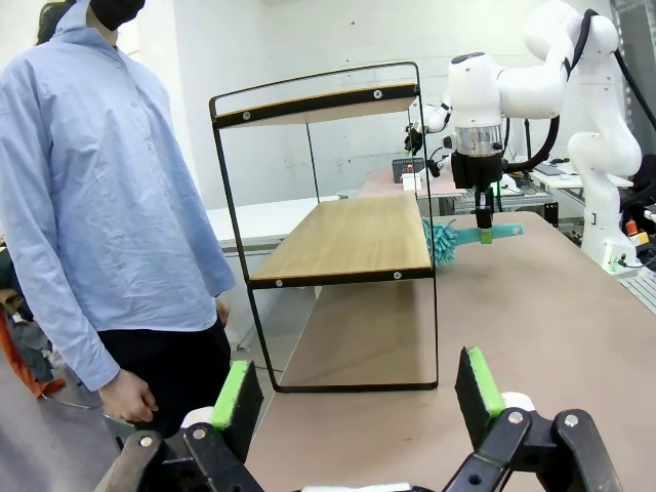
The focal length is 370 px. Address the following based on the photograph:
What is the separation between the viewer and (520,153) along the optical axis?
2976 mm

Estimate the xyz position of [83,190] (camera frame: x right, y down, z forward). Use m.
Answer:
(-0.376, -0.095, 0.480)

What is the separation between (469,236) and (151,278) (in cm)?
59.4

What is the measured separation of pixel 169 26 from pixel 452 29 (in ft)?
8.672

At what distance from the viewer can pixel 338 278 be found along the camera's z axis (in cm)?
38.5

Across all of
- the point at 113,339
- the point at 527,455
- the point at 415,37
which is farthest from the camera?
the point at 415,37

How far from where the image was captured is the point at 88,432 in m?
1.446

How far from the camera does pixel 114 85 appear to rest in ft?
1.748

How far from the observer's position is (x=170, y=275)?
60.0 cm

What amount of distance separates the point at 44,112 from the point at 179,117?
5.190 ft

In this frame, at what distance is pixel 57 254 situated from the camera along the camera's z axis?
47.7 centimetres

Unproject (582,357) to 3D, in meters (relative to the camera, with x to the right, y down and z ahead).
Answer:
(0.343, 0.142, 0.404)

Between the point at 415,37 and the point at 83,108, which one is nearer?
the point at 83,108

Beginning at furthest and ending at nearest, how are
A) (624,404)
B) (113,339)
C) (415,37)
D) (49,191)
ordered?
(415,37), (113,339), (49,191), (624,404)

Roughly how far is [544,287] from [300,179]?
328.1 cm

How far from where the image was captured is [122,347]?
0.559 meters

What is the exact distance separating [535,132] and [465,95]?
10.739 feet

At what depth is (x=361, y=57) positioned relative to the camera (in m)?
3.252

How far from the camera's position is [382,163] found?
355.6 centimetres

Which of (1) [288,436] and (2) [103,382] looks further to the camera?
(2) [103,382]

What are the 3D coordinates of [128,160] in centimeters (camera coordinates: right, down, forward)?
(-32.5, -14.9, 53.4)

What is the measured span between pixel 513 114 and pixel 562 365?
427 mm

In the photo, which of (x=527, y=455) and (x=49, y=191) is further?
(x=49, y=191)
